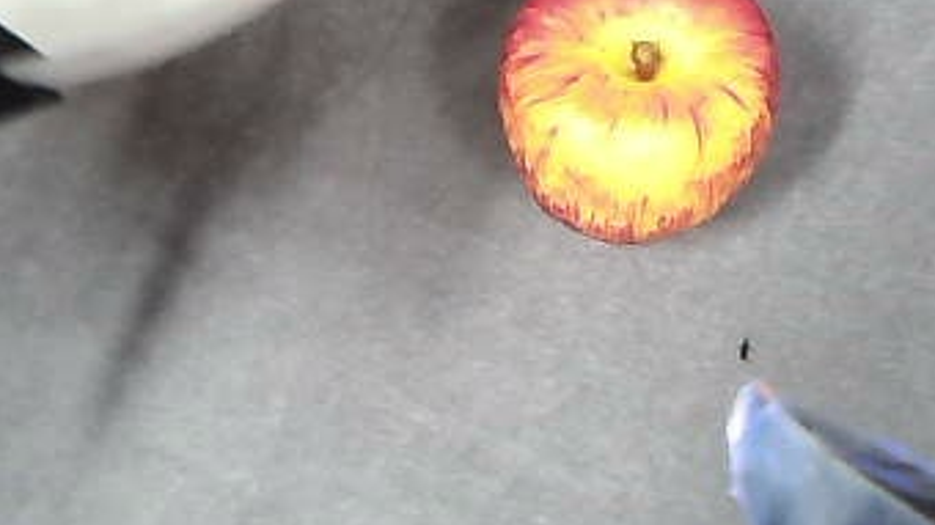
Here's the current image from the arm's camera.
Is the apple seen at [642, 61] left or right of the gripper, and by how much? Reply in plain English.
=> Should be 78mm to the right.
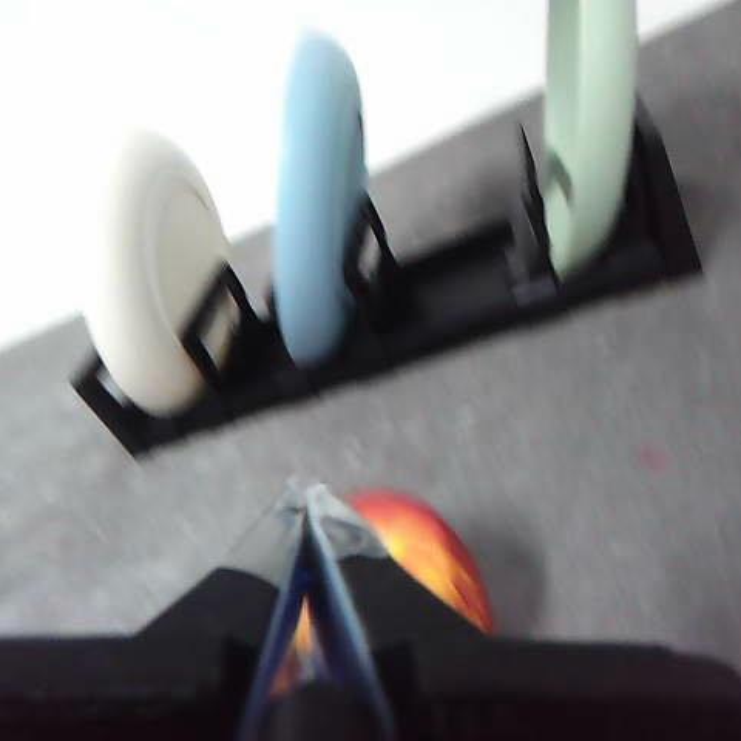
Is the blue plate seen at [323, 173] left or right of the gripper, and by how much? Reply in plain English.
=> Should be 9mm to the right.
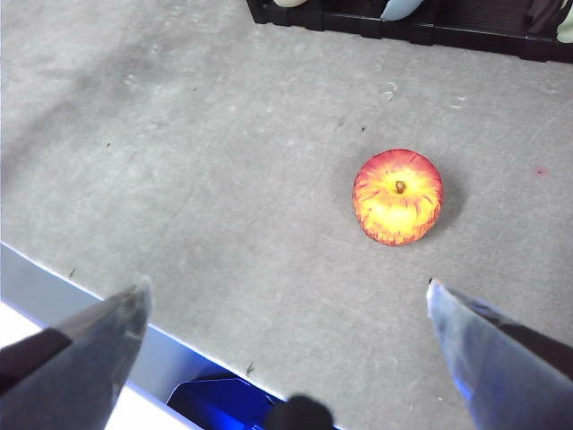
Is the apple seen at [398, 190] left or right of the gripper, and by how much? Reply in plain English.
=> Should be 79mm to the right.
